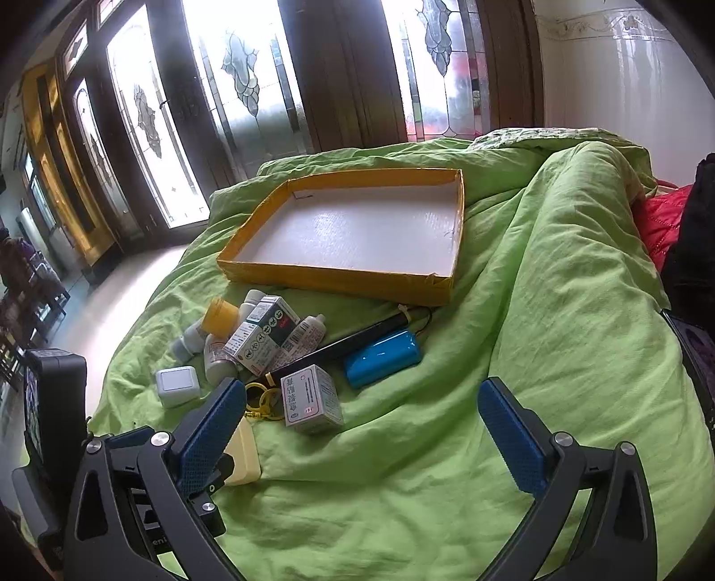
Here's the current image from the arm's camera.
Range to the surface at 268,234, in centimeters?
approximately 42.6 cm
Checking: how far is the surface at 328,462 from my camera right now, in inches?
approximately 6.9 in
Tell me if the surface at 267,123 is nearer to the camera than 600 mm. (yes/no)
no
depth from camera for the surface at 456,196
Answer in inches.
approximately 14.6 in
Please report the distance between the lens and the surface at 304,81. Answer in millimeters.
approximately 844 mm
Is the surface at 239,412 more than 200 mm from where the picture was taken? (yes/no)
no
